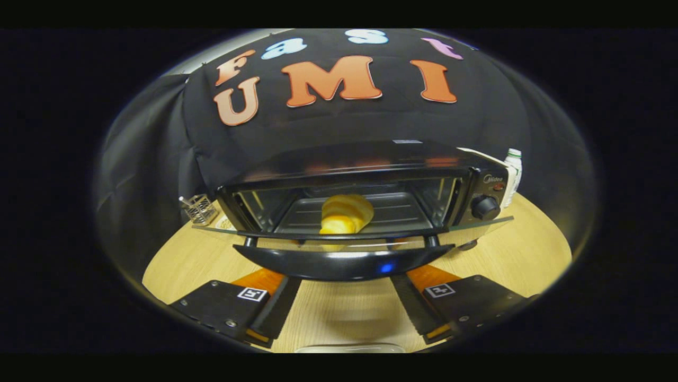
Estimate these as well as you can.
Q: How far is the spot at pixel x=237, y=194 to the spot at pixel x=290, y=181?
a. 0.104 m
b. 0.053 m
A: a.
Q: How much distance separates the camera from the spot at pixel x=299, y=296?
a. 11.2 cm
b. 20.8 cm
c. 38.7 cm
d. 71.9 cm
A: b.
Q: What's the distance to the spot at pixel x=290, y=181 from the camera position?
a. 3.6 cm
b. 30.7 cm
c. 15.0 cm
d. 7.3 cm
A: c.
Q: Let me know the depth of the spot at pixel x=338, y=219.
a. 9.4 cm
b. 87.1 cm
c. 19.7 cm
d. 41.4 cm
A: c.
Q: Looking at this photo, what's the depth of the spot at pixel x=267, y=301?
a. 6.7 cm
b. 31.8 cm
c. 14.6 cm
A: a.
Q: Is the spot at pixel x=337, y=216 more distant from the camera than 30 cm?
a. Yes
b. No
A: b.
